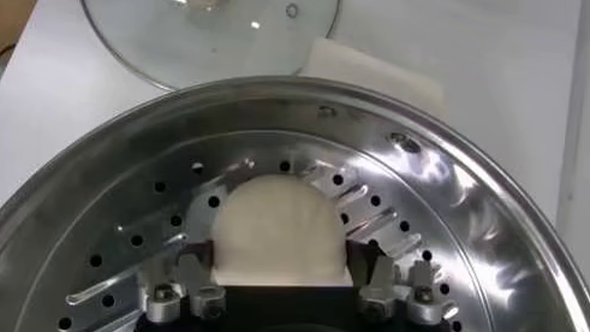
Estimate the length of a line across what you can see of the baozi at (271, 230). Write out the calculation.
Physical size ≈ 7.8 cm
Endpoints: (212, 230), (345, 230)
Size in the image = 345 - 212 = 133 px
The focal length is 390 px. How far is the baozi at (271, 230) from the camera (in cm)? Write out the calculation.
Depth = focal length · physical size / size in the image = 390 · 7.8 / 133 = 22.9 cm
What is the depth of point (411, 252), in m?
0.246
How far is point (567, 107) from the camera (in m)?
0.450
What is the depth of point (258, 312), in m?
0.151
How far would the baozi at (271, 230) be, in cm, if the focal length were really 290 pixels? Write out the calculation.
Depth = focal length · physical size / size in the image = 290 · 7.8 / 133 = 17.0 cm
